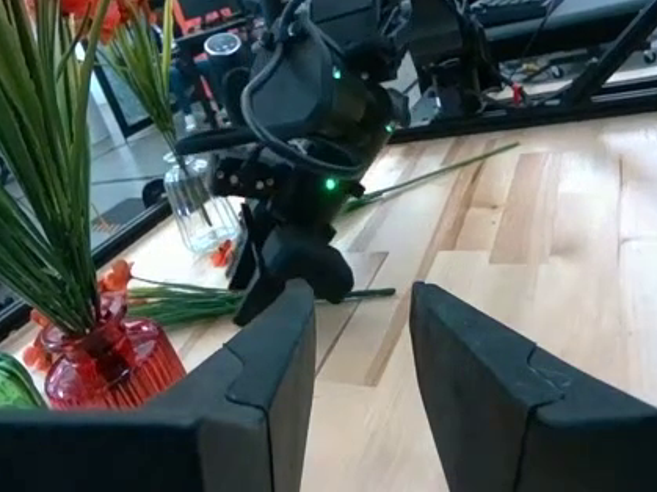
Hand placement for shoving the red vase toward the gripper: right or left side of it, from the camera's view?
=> left
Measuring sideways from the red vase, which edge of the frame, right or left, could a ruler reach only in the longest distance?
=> right
